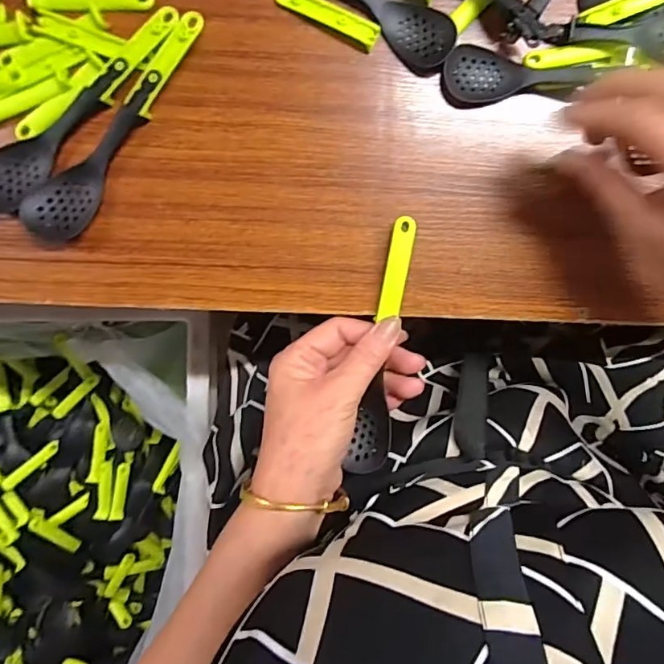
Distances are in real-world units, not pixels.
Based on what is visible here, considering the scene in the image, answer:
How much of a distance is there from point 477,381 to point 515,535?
18.1 centimetres

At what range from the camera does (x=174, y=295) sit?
36.1 cm

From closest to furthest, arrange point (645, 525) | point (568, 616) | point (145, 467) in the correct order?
1. point (568, 616)
2. point (645, 525)
3. point (145, 467)

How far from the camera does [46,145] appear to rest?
0.346m

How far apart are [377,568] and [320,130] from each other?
10.49 inches

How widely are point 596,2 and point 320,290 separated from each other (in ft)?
0.946

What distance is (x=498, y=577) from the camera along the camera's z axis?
215mm

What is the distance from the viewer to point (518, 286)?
342 mm

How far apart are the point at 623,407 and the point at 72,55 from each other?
51.8 cm

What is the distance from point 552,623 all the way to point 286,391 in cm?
19.4

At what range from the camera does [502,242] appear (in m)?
0.339

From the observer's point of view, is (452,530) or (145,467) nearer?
(452,530)

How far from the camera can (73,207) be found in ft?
1.150

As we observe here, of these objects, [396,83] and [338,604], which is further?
[396,83]

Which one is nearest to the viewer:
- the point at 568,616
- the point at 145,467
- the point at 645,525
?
the point at 568,616

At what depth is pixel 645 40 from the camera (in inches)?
11.33

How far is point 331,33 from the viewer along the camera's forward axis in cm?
32.1

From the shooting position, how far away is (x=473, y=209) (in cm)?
33.7

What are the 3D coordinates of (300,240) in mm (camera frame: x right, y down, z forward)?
(-20, -67, 348)

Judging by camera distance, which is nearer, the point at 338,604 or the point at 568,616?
the point at 568,616

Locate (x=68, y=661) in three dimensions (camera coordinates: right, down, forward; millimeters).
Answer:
(-347, 438, 818)

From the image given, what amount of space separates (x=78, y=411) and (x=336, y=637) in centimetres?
62.6

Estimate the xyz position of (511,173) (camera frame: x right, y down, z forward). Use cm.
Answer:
(13.2, -11.6, 33.1)
